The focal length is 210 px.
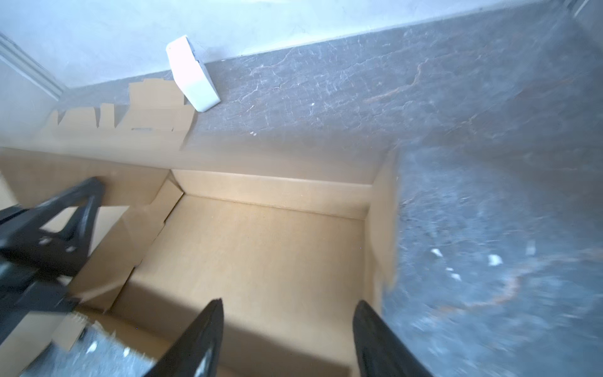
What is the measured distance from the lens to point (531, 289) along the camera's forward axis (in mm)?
184

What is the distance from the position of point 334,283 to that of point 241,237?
12.4 cm

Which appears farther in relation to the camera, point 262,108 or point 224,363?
point 262,108

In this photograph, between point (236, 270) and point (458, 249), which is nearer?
point (458, 249)

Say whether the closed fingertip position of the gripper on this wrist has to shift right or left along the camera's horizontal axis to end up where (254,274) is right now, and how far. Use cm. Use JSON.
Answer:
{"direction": "left", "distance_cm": 3.9}

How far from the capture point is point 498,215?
215 millimetres

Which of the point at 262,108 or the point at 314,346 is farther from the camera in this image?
the point at 262,108

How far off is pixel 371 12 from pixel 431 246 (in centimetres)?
41.5

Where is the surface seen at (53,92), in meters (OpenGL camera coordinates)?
(-0.706, 0.274, -0.634)

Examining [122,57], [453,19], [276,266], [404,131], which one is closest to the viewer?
[276,266]

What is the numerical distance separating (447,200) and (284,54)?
38.1cm

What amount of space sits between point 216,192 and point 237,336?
165 millimetres

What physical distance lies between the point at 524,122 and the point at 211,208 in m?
0.41

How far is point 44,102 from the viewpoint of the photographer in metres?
0.62

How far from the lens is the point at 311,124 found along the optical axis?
1.080 feet

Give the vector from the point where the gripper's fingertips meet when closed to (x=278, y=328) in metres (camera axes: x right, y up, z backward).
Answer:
(-0.009, -0.083, -0.122)

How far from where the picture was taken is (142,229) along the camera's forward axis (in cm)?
27.9

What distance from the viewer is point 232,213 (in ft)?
0.95

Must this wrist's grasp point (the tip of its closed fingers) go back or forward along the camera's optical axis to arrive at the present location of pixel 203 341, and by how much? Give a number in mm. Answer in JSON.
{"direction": "back", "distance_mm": 21}

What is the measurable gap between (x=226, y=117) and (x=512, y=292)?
424mm

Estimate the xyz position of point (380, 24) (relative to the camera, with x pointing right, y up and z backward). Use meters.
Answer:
(0.181, 0.303, -0.414)

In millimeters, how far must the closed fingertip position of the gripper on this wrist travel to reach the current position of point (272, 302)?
150

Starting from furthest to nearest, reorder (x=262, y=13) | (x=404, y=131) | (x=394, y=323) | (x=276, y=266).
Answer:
(x=262, y=13)
(x=404, y=131)
(x=276, y=266)
(x=394, y=323)

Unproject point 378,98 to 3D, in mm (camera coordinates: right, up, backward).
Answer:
(137, 130, -322)

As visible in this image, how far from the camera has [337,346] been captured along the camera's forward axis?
19.8cm

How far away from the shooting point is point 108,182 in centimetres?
22.9

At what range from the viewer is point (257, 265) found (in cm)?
25.0
